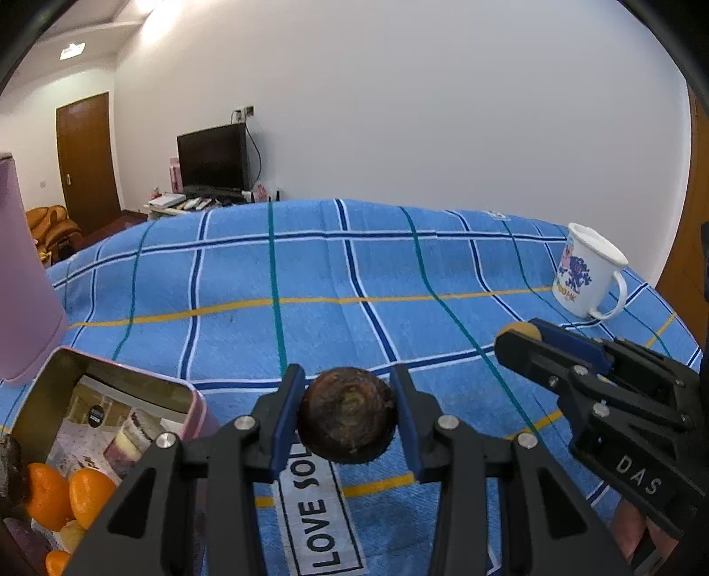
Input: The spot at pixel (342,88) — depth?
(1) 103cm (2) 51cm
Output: 1
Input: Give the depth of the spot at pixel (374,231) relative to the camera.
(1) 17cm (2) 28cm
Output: 2
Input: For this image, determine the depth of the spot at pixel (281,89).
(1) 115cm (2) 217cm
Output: 1
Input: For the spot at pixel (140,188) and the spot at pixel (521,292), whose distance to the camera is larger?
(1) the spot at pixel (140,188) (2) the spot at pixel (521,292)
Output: 1
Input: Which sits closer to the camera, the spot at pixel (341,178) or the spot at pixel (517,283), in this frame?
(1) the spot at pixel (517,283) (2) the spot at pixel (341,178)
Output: 1
